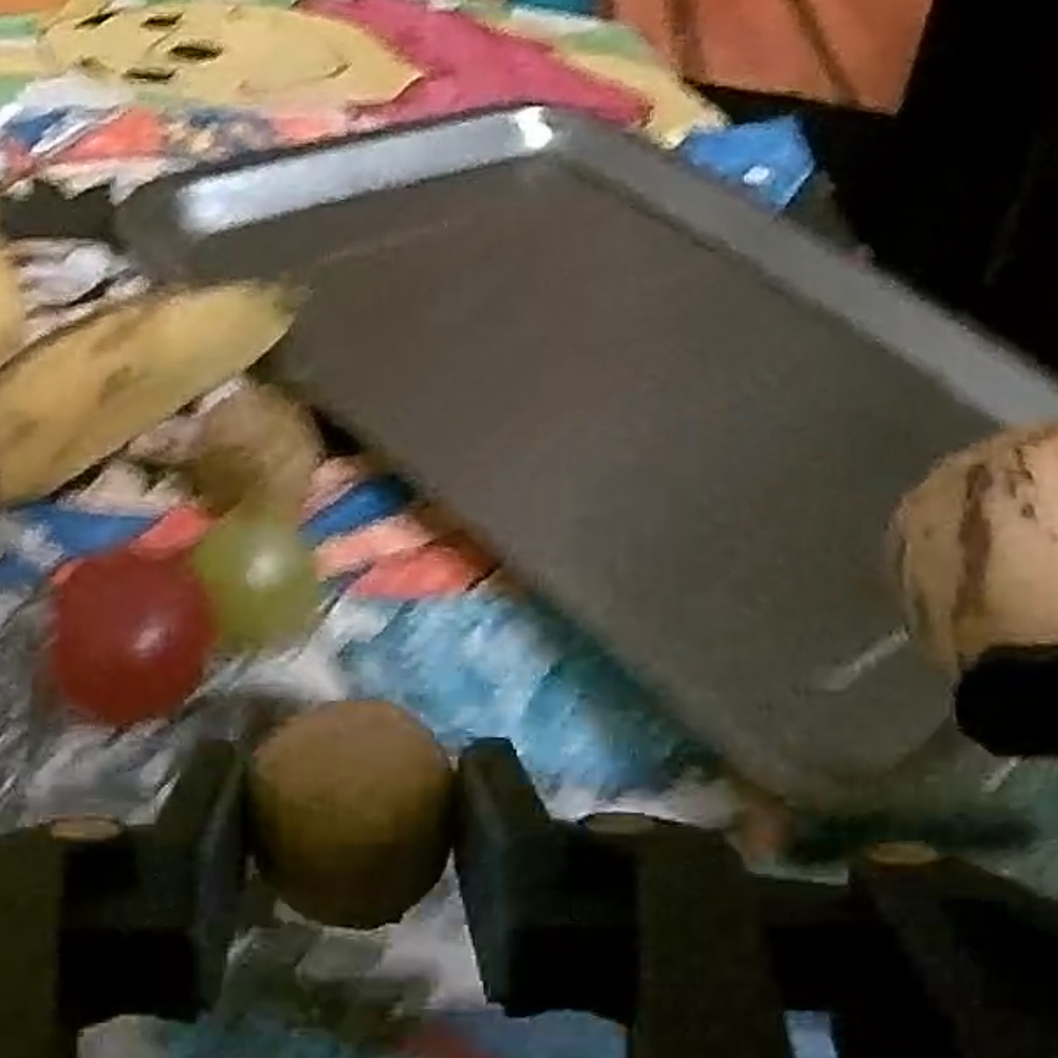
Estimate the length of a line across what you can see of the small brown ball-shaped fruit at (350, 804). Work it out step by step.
Real size ≈ 2.6 cm
Edges: (350, 699), (350, 931)
Size in the image = 931 − 699 = 232 px
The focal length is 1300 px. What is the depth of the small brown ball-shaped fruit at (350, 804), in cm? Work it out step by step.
Depth = focal length × real size / size in the image = 1300 × 2.6 / 232 = 14.6 cm
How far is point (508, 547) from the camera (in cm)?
27.2
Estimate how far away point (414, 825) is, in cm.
13.5
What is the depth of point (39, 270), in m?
0.372
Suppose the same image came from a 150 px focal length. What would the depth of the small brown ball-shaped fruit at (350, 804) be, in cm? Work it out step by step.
Depth = focal length × real size / size in the image = 150 × 2.6 / 232 = 1.7 cm
